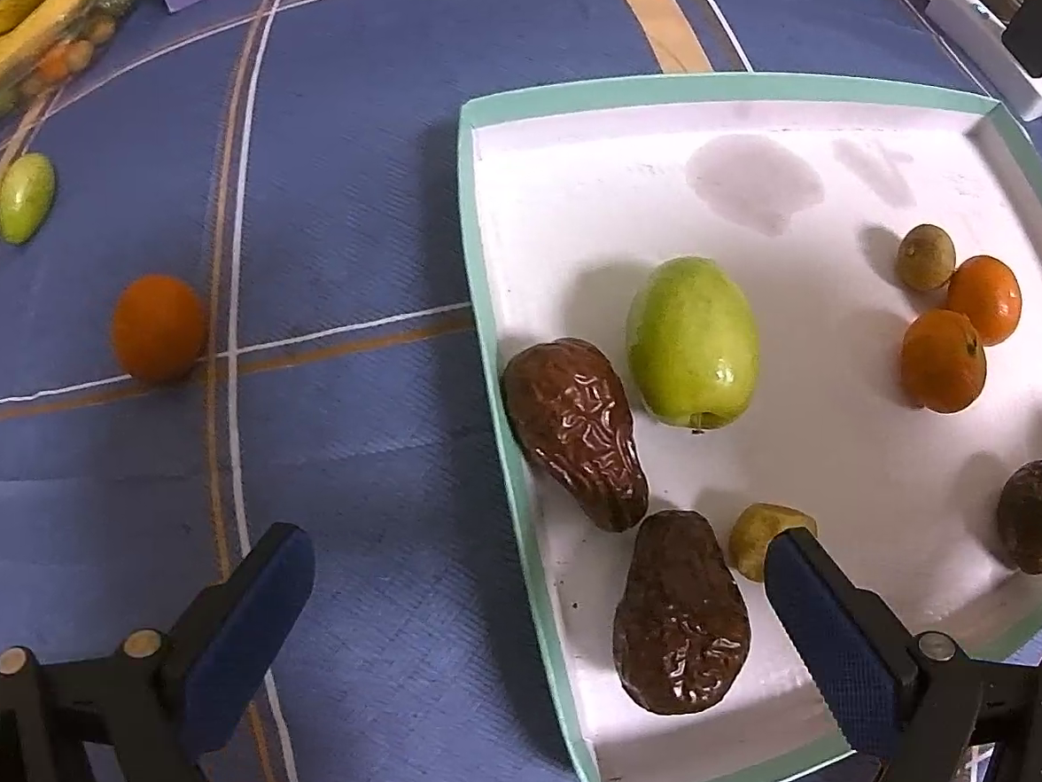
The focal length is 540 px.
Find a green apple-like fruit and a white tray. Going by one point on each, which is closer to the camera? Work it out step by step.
Green apple-like fruit: at (690, 333), depth ≈ 13.3 cm
White tray: at (798, 182), depth ≈ 19.3 cm
Compare the depths: 13.3 < 19.3
Answer: green apple-like fruit
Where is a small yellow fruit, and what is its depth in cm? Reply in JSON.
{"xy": [926, 254], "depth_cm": 16.1}
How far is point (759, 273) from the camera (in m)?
0.178
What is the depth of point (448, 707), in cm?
13.4
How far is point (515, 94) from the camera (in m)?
0.172
